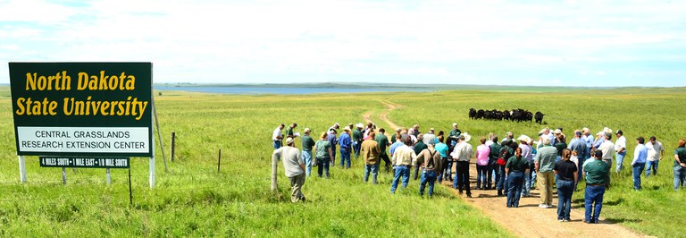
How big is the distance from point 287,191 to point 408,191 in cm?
322

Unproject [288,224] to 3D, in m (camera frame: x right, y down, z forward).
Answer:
(-1.06, 2.03, 9.35)

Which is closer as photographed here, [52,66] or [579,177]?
[52,66]

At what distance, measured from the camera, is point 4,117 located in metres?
45.5

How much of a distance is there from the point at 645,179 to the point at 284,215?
11.4 m

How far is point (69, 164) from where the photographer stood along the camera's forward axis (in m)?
12.5

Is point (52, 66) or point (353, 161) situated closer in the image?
point (52, 66)

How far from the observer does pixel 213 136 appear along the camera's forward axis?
2712 centimetres

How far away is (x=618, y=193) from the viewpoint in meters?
13.1

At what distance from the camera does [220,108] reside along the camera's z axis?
2616 inches

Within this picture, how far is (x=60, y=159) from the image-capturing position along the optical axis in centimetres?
1252

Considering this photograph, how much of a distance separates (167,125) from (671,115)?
46365 mm

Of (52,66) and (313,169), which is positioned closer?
(52,66)

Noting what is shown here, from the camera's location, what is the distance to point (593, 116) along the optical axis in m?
45.5

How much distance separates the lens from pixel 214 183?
12.4 meters

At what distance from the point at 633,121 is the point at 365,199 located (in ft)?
122

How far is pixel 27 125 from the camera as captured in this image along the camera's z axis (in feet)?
41.3

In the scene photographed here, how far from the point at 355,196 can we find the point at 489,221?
3329mm

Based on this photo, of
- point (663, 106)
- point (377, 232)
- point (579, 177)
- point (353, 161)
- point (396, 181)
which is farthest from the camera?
point (663, 106)

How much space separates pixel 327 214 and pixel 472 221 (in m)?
2.97

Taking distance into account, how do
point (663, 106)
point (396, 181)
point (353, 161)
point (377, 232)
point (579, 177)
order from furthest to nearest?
1. point (663, 106)
2. point (353, 161)
3. point (579, 177)
4. point (396, 181)
5. point (377, 232)

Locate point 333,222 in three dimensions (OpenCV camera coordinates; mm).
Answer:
(-176, 1935, 9078)

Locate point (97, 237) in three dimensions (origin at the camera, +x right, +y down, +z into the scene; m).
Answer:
(-4.20, 2.03, 8.28)
